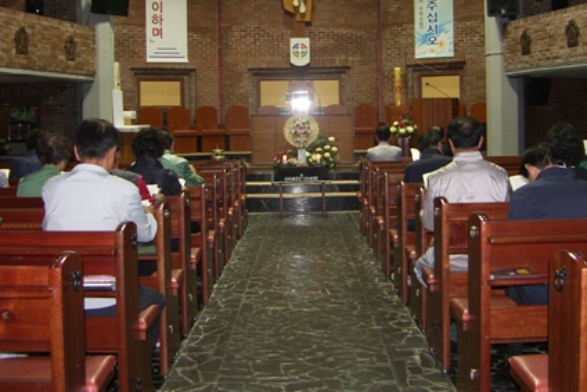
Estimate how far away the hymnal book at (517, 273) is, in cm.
325.0
